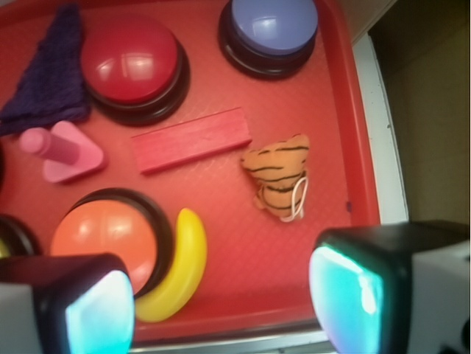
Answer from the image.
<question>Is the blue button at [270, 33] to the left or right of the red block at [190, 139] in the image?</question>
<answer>right</answer>
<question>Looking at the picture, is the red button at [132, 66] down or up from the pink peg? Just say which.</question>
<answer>up</answer>
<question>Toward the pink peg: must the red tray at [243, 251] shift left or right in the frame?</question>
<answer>left</answer>
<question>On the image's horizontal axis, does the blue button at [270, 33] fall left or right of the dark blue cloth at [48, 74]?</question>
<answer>right</answer>
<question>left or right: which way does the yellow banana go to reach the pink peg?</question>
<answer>left</answer>
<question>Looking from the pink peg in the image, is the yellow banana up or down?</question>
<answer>down</answer>
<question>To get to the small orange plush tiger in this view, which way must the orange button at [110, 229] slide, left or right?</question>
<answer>right</answer>
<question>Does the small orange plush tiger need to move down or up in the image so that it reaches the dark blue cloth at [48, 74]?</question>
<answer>up</answer>
